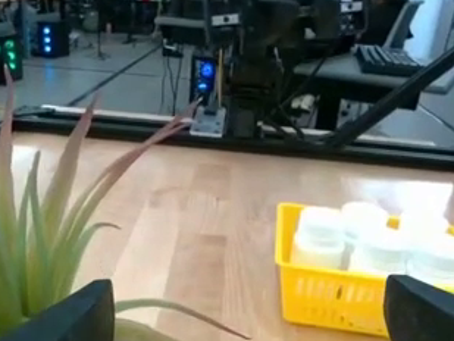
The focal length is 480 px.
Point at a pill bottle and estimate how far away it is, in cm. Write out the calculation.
Location: (318, 238)
Opposite edges: (294, 234), (342, 240)
Size in pixels = sqrt((342 - 294)^2 + (240 - 234)^2) = 48 px
Physical size: about 3.6 cm
Depth = focal length * physical size / size in pixels = 480 * 3.6 / 48 = 36.0 cm
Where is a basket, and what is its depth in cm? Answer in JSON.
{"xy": [334, 299], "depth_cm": 34.3}
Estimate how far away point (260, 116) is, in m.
0.744
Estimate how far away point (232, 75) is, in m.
0.708
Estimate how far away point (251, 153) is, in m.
0.740
